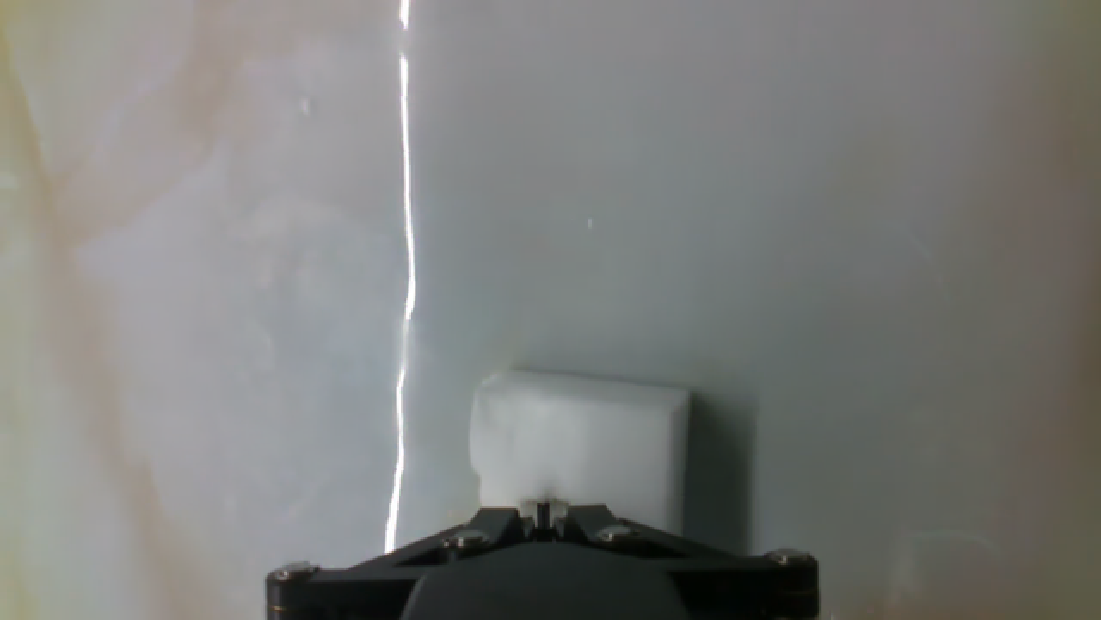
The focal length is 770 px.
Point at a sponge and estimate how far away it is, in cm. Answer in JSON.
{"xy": [578, 440], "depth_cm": 23.8}
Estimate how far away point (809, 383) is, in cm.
24.2
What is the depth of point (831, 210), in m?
0.233
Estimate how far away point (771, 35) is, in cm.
23.3
